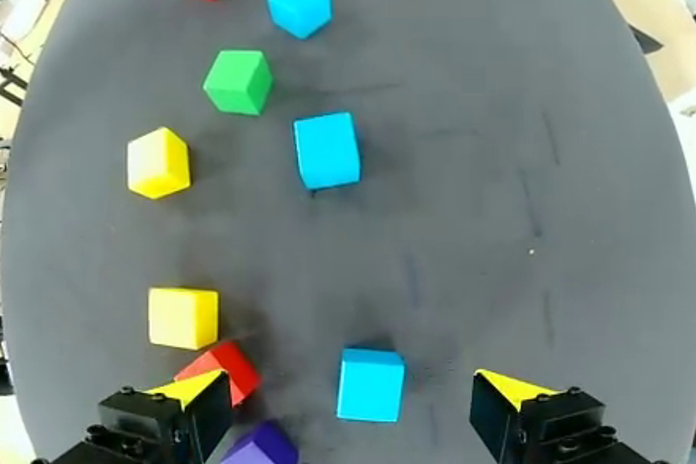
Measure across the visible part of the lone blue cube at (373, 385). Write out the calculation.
Actual size ≈ 3.0 cm
Edge pixels: (340, 382), (403, 388)
Size in the image = √((403 - 340)² + (388 - 382)²) = 63 px
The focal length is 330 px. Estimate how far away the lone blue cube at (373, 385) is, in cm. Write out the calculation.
Distance = focal length × actual size / size in the image = 330 × 3.0 / 63 = 15.7 cm
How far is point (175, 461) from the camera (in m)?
0.06
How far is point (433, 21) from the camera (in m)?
0.20
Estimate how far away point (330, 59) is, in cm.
19.2
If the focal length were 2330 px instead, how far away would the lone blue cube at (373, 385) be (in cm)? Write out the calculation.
Distance = focal length × actual size / size in the image = 2330 × 3.0 / 63 = 111.0 cm
